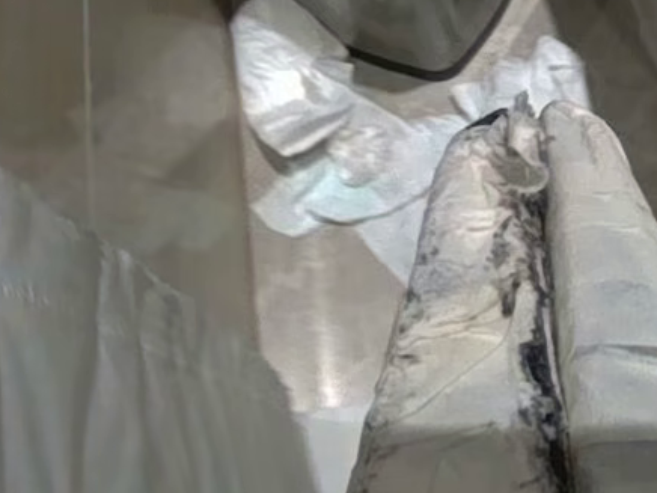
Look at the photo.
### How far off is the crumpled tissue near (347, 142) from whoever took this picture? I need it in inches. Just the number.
30.6

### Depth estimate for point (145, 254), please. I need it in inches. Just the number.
21.8

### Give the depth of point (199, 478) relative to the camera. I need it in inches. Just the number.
13.0

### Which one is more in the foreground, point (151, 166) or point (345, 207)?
point (151, 166)

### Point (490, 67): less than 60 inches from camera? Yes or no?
yes

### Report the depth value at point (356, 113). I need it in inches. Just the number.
30.5

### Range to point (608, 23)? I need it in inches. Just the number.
30.3

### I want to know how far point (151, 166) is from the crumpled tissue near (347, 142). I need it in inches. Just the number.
8.8

